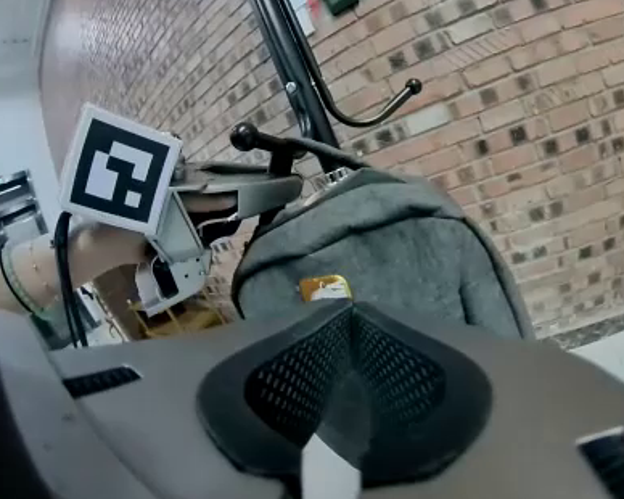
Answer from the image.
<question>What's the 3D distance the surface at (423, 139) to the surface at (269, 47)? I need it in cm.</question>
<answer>They're about 49.1 centimeters apart.</answer>
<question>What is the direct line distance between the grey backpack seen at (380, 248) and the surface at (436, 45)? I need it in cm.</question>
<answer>I get 61.3 centimeters.</answer>
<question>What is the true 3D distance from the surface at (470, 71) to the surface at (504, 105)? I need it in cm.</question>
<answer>Around 12.7 centimeters, point to point.</answer>
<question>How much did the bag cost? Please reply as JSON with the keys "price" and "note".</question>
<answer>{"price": null, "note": "The photo doesn't show what the bag cost, so I can't tell."}</answer>
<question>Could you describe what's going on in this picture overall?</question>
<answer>A grey bag hangs on a black stand with curved hooks, in front of a brick wall. At the left, a hand-held device carrying a black-and-white square marker is near the top of the bag, with part of someone's arm visible. The dark body of the camera's own gripper fills the bottom of the view.</answer>
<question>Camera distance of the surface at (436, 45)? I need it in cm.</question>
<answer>The surface at (436, 45) sits about 41.3 centimeters away.</answer>
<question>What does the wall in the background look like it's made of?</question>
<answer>Brick, or a brick-look covering</answer>
